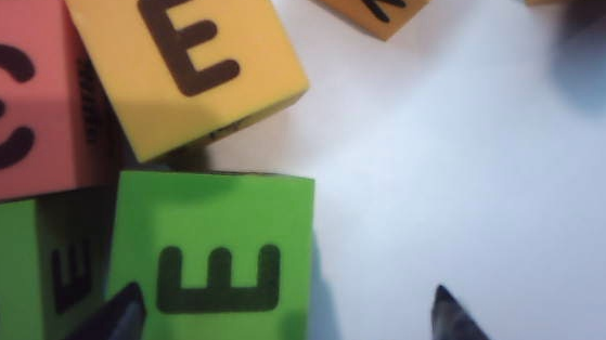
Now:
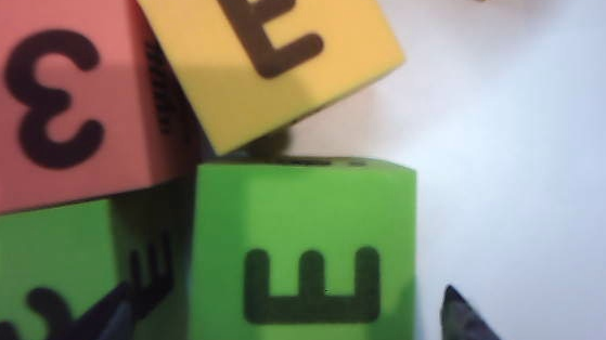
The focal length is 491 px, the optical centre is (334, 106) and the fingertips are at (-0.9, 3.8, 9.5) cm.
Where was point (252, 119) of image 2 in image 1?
[173, 131]
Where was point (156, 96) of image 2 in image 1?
[85, 109]
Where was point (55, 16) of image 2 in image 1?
out of view
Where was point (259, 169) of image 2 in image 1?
[176, 176]
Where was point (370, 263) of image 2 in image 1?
[271, 258]
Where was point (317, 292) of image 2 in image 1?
[224, 284]
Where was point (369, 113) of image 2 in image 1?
[283, 135]
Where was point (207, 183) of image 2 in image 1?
[128, 187]
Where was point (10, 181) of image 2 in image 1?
out of view
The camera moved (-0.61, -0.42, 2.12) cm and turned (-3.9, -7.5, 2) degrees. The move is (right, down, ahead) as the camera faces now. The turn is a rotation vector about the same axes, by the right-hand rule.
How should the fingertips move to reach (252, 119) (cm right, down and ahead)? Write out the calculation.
Same point in image 1: (173, 131)
Lens distortion: small
Corrected for the turn = (173, 131) rotated by (3.9, 7.5, -2) degrees = (242, 102)
Shift in y = 102 − 119 = -17 px
Pixels from centre = 102 − 106 = -4 px
Depth = (focal length × move down − pixels from centre × move ahead) ÷ shift = (491 × (-0.42) − (-4) × 2.12) ÷ (-17) = (-206.22 − (-8.48)) ÷ (-17) = -197.74 ÷ (-17) = 11.6 cm
Right of the camera = (x − centre x) × depth ÷ focal length = (252 − 334) × 11.6 ÷ 491 = -1.9 cm
Down from the camera = (y − centre y) × depth ÷ focal length = (119 − 106) × 11.6 ÷ 491 = 0.3 cm
Offset = (right, down, depth) − fingertips = (-1.9, 0.3, 11.6) − (-0.9, 3.8, 9.5) = (-1.0, -3.5, 2.1) cm
Is that point where the fingertips would close? no
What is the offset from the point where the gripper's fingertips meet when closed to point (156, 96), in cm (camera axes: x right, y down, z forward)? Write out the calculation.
Same point in image 1: (85, 109)
Lens distortion: small
Corrected for the turn = (85, 109) rotated by (3.9, 7.5, -2) degrees = (161, 83)
Shift in y = 83 − 96 = -13 px
Pixels from centre = 83 − 106 = -23 px
Depth = (focal length × move down − pixels from centre × move ahead) ÷ shift = (491 × (-0.42) − (-23) × 2.12) ÷ (-13) = (-206.22 − (-48.76)) ÷ (-13) = -157.46 ÷ (-13) = 12.1 cm
Right of the camera = (x − centre x) × depth ÷ focal length = (156 − 334) × 12.1 ÷ 491 = -4.4 cm
Down from the camera = (y − centre y) × depth ÷ focal length = (96 − 106) × 12.1 ÷ 491 = -0.2 cm
Offset = (right, down, depth) − fingertips = (-4.4, -0.2, 12.1) − (-0.9, 3.8, 9.5) = (-3.5, -4.0, 2.6) cm
Is that point where the fingertips would close? no
